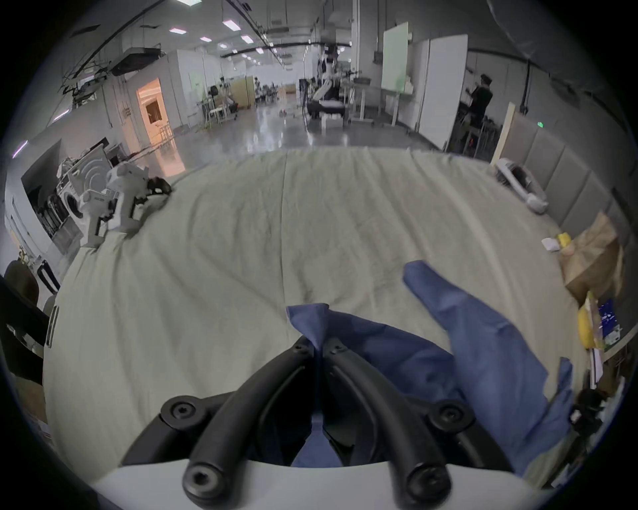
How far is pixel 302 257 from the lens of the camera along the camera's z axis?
0.284 metres

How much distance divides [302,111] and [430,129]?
2.541m

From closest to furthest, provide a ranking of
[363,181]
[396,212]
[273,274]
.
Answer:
[273,274] < [396,212] < [363,181]

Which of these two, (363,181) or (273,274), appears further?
(363,181)

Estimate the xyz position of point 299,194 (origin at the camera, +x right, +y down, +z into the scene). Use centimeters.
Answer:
(-4.2, -13.3, 39.3)

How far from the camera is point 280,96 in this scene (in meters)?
4.389

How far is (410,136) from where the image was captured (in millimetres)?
2565

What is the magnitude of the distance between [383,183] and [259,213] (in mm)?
301

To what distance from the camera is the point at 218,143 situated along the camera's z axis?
262.5cm

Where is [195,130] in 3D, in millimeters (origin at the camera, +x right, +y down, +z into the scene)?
(-3462, -3522, 3790)

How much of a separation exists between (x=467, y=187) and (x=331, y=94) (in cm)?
364.4

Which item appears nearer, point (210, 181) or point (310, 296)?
point (310, 296)

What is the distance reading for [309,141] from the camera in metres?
2.213

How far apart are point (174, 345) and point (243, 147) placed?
9.351 feet

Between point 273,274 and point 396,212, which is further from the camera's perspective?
point 396,212

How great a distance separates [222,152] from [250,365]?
2.987m

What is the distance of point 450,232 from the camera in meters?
0.321

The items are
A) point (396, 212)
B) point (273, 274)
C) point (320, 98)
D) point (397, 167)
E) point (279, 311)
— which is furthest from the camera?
point (320, 98)

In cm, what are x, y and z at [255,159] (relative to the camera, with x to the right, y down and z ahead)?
(-20.9, -31.6, 54.5)

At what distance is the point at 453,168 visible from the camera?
54.1cm

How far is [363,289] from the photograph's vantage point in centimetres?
24.8

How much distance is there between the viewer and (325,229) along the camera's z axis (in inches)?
12.62

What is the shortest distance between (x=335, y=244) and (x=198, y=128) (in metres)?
6.188
